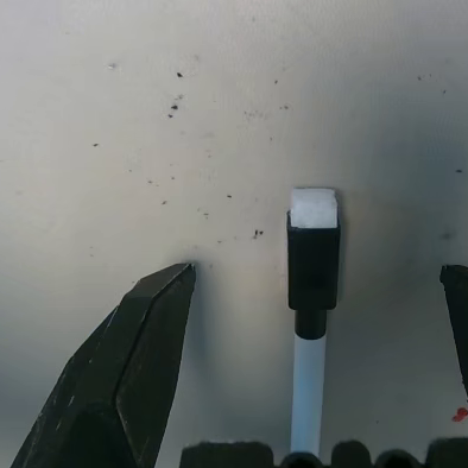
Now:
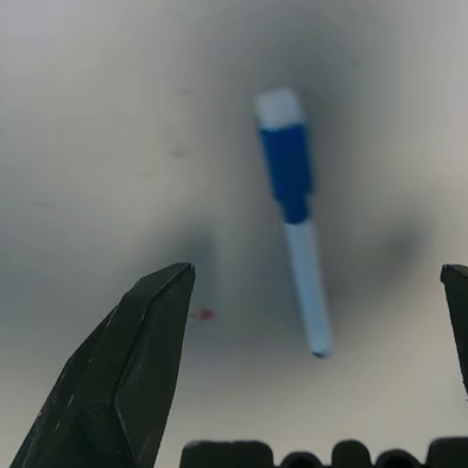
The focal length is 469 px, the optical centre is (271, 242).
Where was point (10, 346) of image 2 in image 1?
hidden
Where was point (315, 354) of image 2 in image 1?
out of view
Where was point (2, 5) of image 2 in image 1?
[297, 109]
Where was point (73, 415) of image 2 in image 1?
on the gripper
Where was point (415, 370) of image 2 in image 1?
out of view
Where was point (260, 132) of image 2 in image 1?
out of view
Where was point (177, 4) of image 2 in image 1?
out of view
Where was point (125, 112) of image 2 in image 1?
[406, 196]
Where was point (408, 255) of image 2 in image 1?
out of view
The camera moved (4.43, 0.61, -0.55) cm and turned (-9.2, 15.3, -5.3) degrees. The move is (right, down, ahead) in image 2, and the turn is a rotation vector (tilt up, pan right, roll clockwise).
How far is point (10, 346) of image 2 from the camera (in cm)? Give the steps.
In image 1: hidden, so can't triangulate
Depth ~ 17.4 cm
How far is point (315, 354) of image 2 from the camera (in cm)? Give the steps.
In image 1: out of view, so can't triangulate
Depth ~ 20.8 cm
